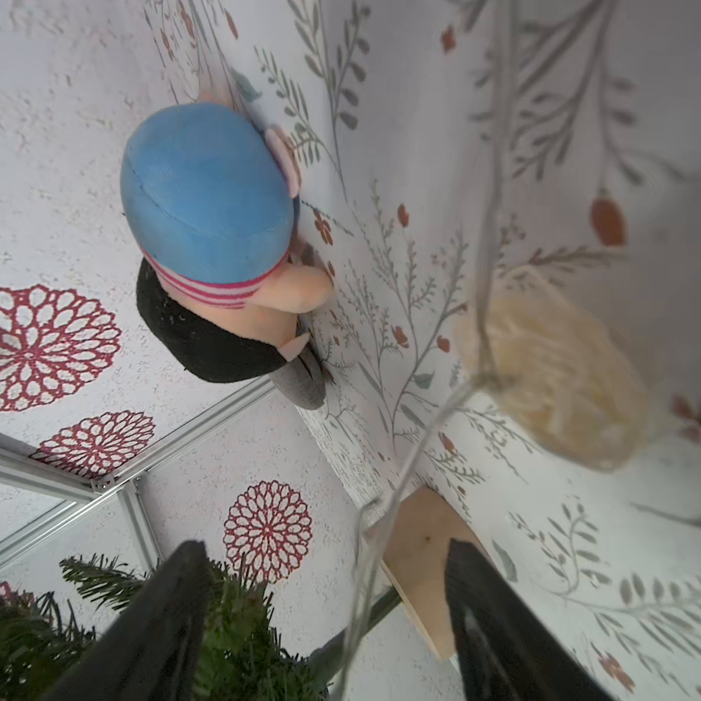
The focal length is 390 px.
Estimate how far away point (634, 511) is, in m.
0.097
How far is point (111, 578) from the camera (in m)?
0.240
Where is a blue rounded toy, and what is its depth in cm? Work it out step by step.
Position in the image: (204, 191)
Edges: (132, 232), (275, 161)
Size in pixels = sqrt((275 - 132)^2 + (232 - 161)^2) = 160 px
Actual size ≈ 7.1 cm
Depth = focal length * actual size / size in pixels = 390 * 7.1 / 160 = 17.3 cm
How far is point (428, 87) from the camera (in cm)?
8.8
